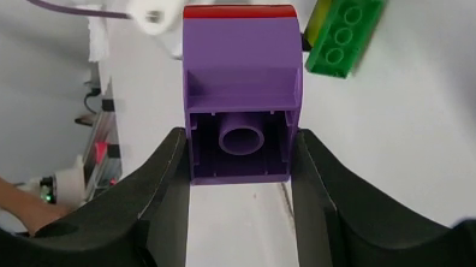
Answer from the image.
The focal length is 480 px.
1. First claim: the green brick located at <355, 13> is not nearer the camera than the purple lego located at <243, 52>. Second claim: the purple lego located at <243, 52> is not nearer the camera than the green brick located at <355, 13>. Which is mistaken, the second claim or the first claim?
The second claim
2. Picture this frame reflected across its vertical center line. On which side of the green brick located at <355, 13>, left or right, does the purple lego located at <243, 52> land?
Right
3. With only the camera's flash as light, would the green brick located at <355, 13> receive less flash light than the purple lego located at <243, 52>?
Yes
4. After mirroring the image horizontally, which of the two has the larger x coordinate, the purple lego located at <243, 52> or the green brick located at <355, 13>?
The purple lego
